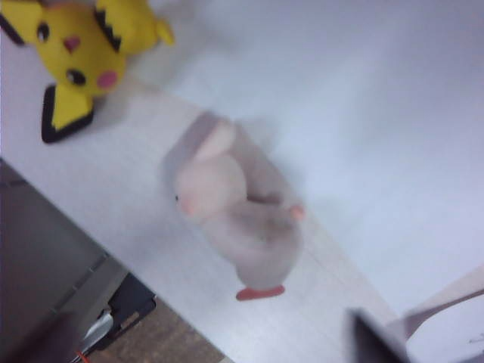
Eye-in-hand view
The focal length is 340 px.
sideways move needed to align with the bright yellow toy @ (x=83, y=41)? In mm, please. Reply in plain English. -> Lining my fingers up with the bright yellow toy @ (x=83, y=41) takes a sideways move of 50 mm left.
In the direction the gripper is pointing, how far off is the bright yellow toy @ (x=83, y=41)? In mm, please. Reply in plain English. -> To be level with the bright yellow toy @ (x=83, y=41), the gripper must still advance 66 mm.
